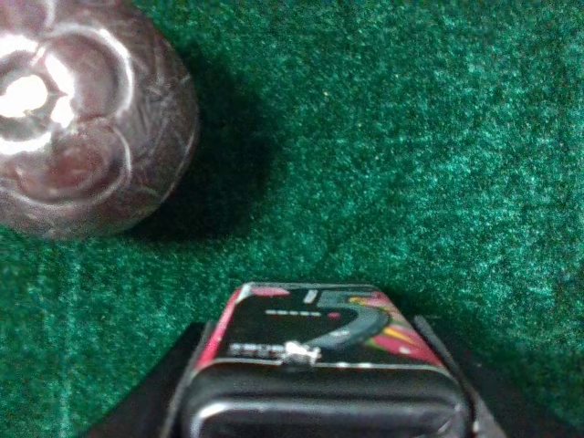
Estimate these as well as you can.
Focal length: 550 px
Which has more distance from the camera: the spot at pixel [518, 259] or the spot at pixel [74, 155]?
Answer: The spot at pixel [518, 259]
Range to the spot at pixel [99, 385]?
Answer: 16.3 cm
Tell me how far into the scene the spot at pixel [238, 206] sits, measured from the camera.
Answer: 16.0 cm
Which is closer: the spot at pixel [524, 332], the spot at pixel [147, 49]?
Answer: The spot at pixel [147, 49]
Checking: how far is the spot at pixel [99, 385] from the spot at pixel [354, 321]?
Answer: 9.2 cm
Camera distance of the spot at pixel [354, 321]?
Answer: 10.8 cm
